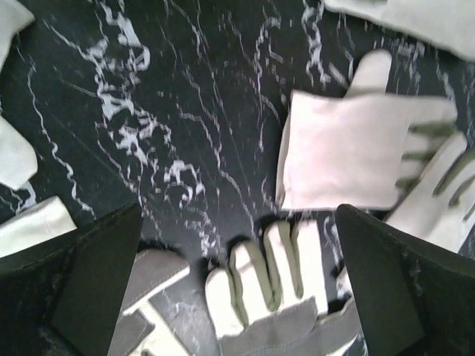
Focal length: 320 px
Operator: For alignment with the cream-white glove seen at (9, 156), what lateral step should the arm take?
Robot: Estimate: 18.9 cm left.
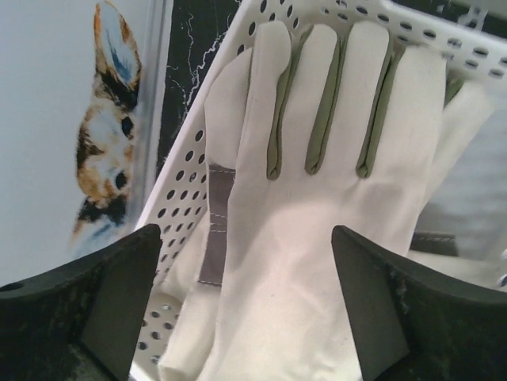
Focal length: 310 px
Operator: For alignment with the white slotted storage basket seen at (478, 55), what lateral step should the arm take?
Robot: Estimate: 12.6 cm right.
